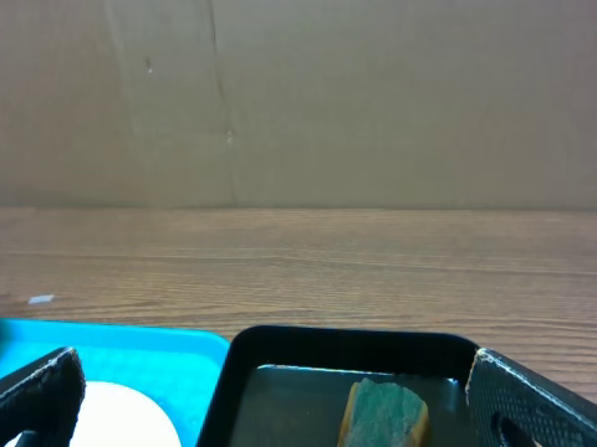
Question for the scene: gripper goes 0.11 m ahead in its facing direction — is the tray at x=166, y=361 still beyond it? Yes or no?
yes
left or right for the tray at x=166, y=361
left
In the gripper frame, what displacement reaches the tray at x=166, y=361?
left 0.095 m, down 0.186 m, forward 0.196 m
